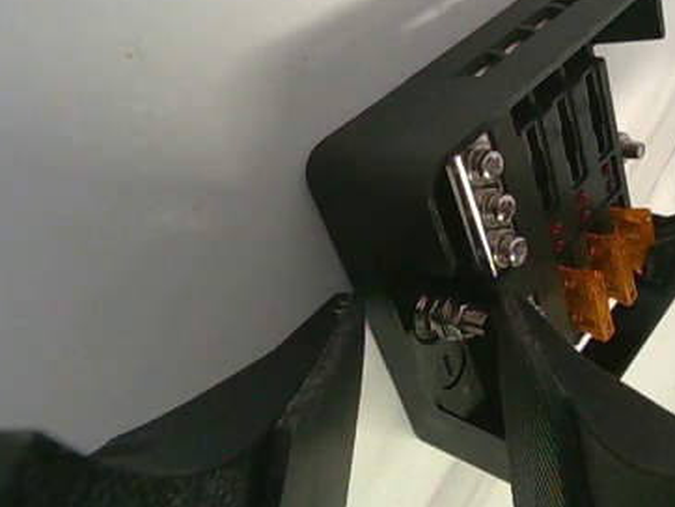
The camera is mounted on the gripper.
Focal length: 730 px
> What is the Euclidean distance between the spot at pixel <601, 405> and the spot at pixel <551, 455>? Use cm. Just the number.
0.9
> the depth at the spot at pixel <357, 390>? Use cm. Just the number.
14.2
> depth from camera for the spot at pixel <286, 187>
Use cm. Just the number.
13.7
